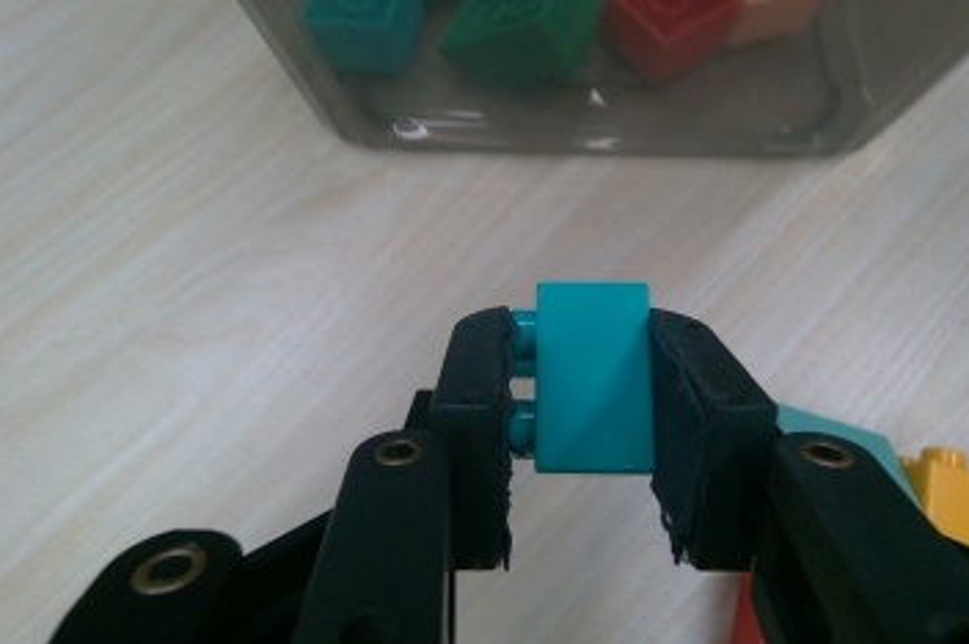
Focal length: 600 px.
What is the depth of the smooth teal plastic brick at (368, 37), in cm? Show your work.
Actual size ≈ 2.7 cm
Opposite edges: (315, 37), (417, 37)
Size in pixels = 417 - 315 = 102 px
Depth = focal length * actual size / size in pixels = 600 * 2.7 / 102 = 15.9 cm
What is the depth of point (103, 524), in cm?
16.9
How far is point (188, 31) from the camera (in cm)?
22.7
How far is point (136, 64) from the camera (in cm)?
22.2
